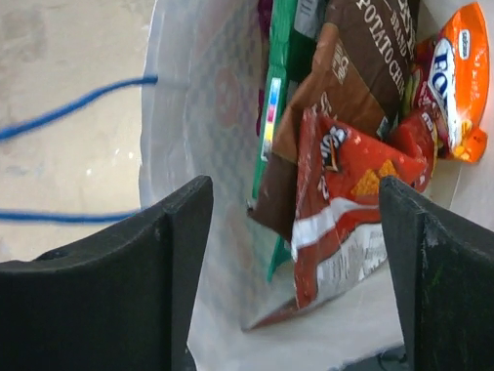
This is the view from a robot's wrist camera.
<question>Hit the orange packet located at <460, 75> from its right side, as seen in the image: would it move toward the picture's middle?</question>
<answer>yes</answer>
<question>In the camera image, which side of the orange packet located at <460, 75>, right or left, is the one nearer the gripper?</question>
<answer>left</answer>
<question>Should a person facing the camera turn left to look at the dark brown chip bag located at <365, 51>?</question>
<answer>yes</answer>
<question>Suppose the dark brown chip bag located at <365, 51> gets flicked horizontally so it leaves the picture as soon as possible. Does it go left or right?</question>
<answer>right</answer>
